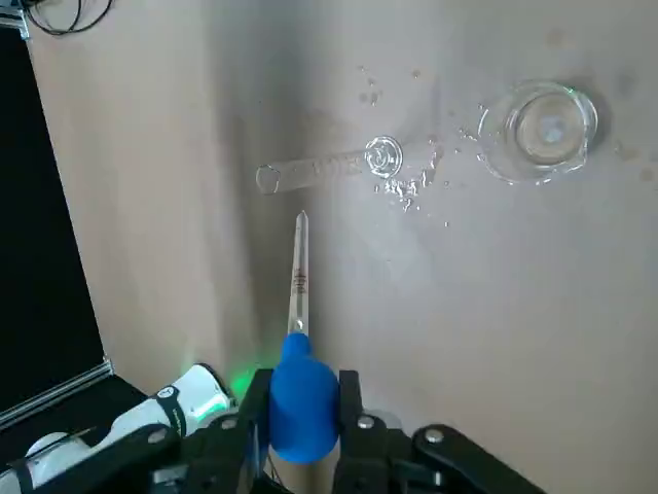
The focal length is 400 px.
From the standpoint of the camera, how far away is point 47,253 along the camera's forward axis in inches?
52.73

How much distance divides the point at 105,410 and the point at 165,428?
60.14 inches

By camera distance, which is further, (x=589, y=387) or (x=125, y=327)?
(x=125, y=327)

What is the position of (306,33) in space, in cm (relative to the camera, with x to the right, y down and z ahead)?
(-3.5, -32.5, 59.8)

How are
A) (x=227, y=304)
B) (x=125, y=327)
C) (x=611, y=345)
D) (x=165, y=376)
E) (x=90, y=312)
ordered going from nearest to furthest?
1. (x=611, y=345)
2. (x=227, y=304)
3. (x=165, y=376)
4. (x=125, y=327)
5. (x=90, y=312)

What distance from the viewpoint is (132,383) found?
55.65 inches

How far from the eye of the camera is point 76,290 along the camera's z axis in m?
1.423

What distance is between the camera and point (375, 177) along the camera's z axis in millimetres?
595

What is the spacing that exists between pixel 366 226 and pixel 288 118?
0.738 ft

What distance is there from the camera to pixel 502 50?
45.1 cm

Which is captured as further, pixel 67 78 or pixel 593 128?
pixel 67 78

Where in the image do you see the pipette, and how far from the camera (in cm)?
[301, 397], 12.9 cm

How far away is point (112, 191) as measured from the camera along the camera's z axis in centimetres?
110.7

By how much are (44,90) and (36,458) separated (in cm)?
102.2

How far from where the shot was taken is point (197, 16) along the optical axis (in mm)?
727

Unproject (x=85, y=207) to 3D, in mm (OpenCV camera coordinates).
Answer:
(-768, -130, 1242)

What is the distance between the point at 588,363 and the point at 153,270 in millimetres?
1006

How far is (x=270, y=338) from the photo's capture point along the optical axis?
0.855 m
